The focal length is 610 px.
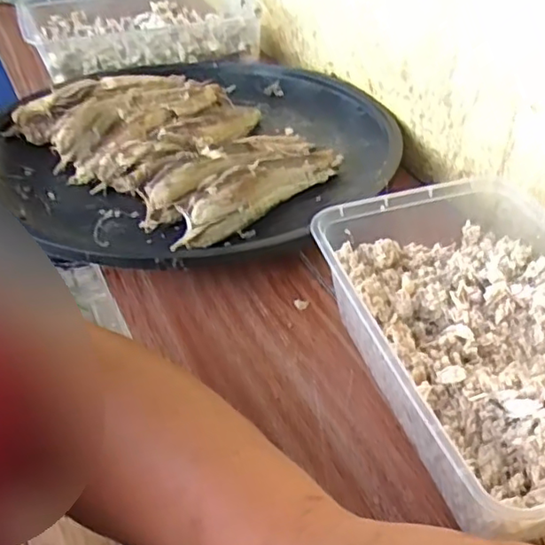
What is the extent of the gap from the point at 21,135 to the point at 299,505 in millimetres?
498

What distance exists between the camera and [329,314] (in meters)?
0.47

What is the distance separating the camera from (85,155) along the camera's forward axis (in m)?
0.60

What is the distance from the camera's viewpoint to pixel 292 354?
42.9 centimetres

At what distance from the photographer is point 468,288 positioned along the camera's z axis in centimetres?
38.1

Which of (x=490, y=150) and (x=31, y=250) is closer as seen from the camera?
(x=31, y=250)

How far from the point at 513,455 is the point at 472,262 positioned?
15.2cm

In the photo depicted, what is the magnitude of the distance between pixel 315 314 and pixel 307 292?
0.02 m

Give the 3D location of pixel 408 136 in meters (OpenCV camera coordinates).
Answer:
(0.136, -0.128, 0.611)

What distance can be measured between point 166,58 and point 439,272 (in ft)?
1.54

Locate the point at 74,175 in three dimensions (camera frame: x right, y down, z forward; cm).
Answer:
(-16.5, -7.7, 58.1)

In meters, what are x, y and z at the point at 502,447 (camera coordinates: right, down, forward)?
(0.123, 0.092, 0.300)

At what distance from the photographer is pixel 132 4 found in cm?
84.1

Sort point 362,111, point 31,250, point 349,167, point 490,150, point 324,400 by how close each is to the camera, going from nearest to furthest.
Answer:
point 324,400
point 31,250
point 490,150
point 349,167
point 362,111

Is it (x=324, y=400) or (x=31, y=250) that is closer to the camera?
(x=324, y=400)

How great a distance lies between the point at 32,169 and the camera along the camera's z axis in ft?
1.99

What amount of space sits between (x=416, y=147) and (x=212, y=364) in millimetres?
304

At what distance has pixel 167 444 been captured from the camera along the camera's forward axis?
283 millimetres

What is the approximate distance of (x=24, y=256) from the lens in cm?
44.7

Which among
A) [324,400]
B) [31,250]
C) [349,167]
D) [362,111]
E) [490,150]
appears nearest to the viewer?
[324,400]

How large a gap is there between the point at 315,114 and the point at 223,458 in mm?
490

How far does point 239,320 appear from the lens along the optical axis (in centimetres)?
46.7

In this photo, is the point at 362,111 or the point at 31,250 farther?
the point at 362,111
